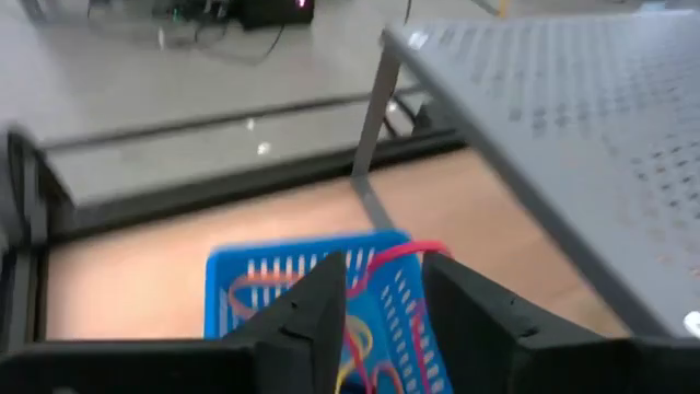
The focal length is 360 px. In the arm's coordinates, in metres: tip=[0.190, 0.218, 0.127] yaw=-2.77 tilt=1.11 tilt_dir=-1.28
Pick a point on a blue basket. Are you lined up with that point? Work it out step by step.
Blue basket: pixel (264, 268)
Where the gripper would land if lowered vertically: (385, 262)
Offset right in the picture ~ -0.046 m
Offset up in the picture ~ 0.047 m
Picture right, in the arm's axes = (cos(yaw), sin(yaw)) = (cos(-2.77), sin(-2.77)) = (-0.932, -0.363)
Picture up, in the arm's axes = (-sin(yaw), cos(yaw)) = (0.363, -0.932)
Move = offset right * picture right + offset up * picture up = -0.046 * (-0.932, -0.363) + 0.047 * (0.363, -0.932) = (0.060, -0.027) m
Target = tip + move = (0.190, 0.218) + (0.060, -0.027) = (0.250, 0.191) m
Distance to move = sqrt(0.060**2 + (-0.027)**2) = 0.066 m
Lined up (within 0.02 m)? 0.066 >= 0.02, so no
